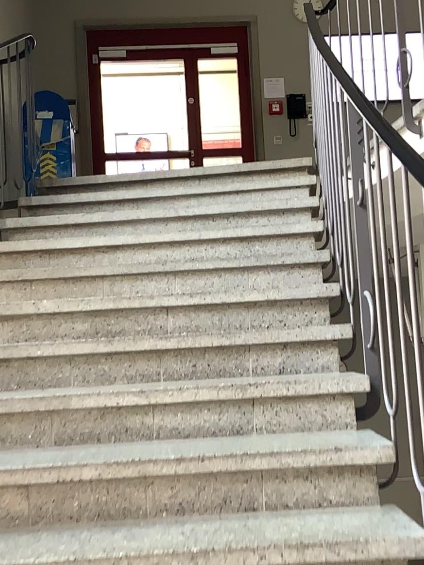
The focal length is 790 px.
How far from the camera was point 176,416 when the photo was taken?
240cm

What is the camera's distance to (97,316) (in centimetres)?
297

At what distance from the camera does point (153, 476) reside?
6.74 ft

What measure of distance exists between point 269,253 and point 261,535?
5.86ft

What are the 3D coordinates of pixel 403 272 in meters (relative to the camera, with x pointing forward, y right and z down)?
(1.94, 0.47, -0.03)

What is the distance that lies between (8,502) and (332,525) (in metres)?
0.84

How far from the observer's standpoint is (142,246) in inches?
141

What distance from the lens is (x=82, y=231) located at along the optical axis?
12.6ft

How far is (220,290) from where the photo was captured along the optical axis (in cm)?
310

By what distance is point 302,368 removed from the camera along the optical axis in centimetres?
255

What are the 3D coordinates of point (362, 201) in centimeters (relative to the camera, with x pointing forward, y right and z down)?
(254, 48, -26)

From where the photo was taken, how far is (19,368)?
9.02 feet

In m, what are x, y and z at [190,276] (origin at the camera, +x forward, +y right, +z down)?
(3.25, -0.09, -0.03)

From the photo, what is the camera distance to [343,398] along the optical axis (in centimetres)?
238
